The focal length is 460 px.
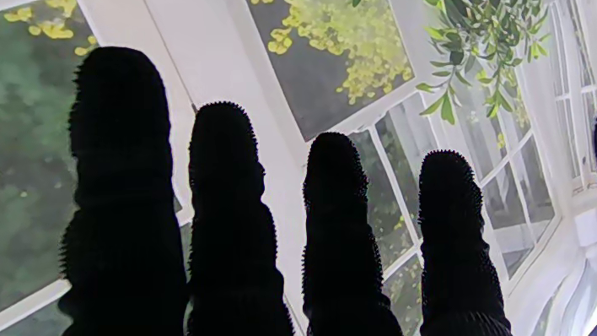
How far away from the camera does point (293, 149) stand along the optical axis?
0.478 metres

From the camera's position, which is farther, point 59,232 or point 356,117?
point 356,117

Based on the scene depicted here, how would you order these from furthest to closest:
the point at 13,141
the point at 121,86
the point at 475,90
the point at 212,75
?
the point at 475,90, the point at 212,75, the point at 13,141, the point at 121,86

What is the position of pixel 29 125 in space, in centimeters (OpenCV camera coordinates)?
(-19.9, -3.3, 35.1)

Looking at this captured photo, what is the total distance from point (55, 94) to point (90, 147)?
0.299 m

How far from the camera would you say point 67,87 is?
14.13 inches

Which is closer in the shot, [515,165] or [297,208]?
[297,208]

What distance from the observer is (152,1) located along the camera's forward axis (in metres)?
0.386

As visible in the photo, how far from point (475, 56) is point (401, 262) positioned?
293mm

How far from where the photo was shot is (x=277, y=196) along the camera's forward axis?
0.475 m

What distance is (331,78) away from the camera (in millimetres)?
490

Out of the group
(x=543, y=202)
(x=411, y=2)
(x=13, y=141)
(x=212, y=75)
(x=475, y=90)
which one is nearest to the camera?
(x=13, y=141)

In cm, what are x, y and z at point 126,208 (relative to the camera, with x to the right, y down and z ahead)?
(-3.6, 0.8, 10.0)

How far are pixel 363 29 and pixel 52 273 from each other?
37.6cm

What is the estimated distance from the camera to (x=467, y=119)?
61.0 centimetres

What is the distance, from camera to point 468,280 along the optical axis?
0.372ft

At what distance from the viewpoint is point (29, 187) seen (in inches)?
14.12

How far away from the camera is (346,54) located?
49.7 cm

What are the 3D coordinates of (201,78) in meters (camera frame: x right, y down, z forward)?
(-0.087, -0.082, 0.418)

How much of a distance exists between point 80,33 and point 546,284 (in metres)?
0.773

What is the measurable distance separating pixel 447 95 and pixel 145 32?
381 millimetres

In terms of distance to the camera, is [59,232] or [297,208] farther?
[297,208]

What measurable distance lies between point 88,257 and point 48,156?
0.994 ft
